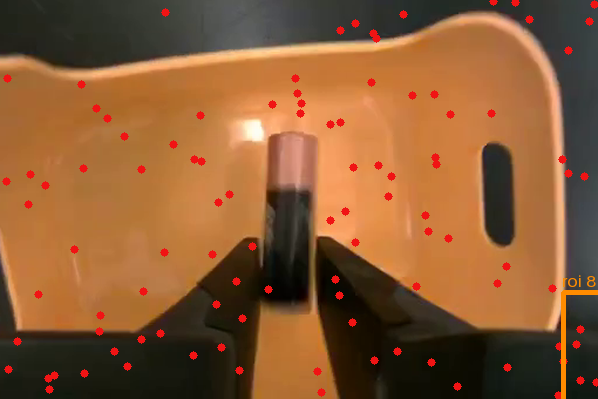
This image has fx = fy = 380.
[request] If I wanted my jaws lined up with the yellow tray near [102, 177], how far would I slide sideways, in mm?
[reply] left: 59
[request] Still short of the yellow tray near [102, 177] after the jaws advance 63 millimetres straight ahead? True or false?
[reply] false
